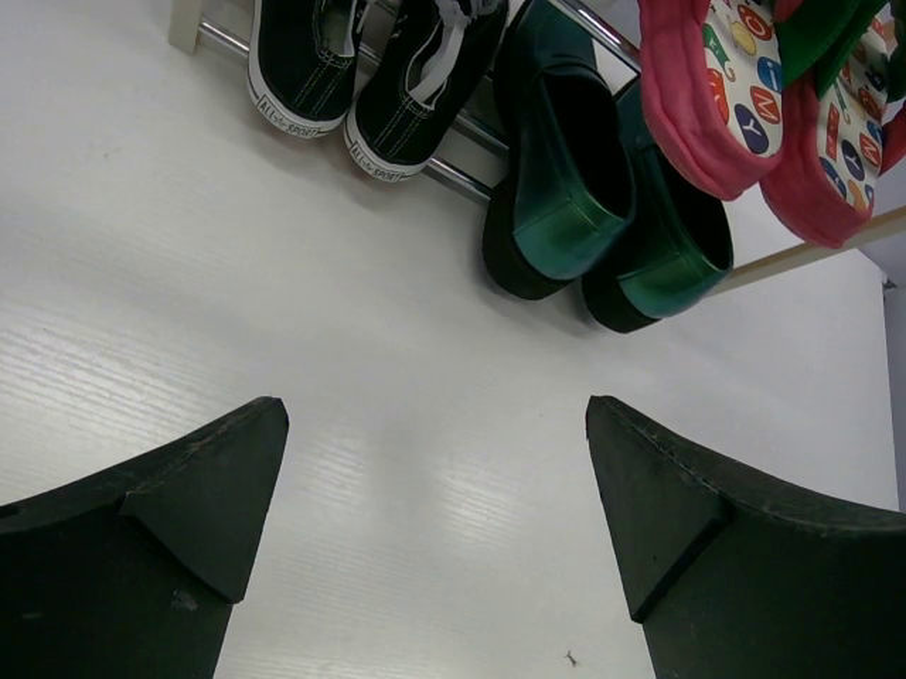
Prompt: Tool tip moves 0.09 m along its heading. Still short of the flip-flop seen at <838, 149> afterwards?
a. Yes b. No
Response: a. Yes

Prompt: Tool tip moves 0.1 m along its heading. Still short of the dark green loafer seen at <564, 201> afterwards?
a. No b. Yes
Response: b. Yes

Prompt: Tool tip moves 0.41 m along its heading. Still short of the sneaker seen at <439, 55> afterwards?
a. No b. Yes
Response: a. No

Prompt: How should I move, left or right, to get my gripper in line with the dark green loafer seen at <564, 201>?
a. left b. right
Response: b. right

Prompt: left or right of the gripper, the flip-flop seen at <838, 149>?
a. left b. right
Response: b. right

